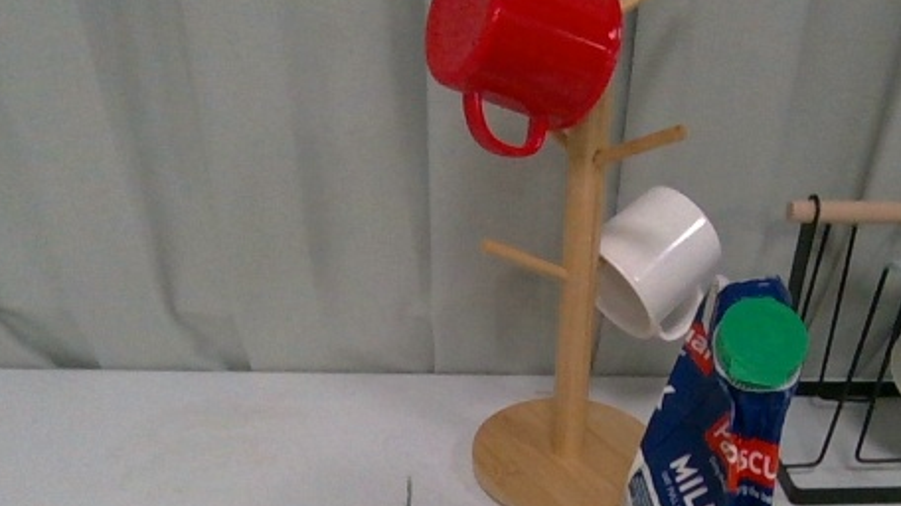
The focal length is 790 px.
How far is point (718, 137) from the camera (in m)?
0.50
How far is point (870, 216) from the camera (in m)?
0.47
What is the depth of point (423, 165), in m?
0.52
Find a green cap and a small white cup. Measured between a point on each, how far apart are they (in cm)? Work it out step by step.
Green cap: pixel (763, 337), depth ≈ 26.9 cm
Small white cup: pixel (660, 248), depth ≈ 46.1 cm
Difference in the image plane ≈ 6.1 cm
Depth difference = 46.1 − 26.9 = 19.2 cm
Distance = √(difference in the image plane² + depth difference²) = √(6.1² + 19.2²) = 20.1 cm
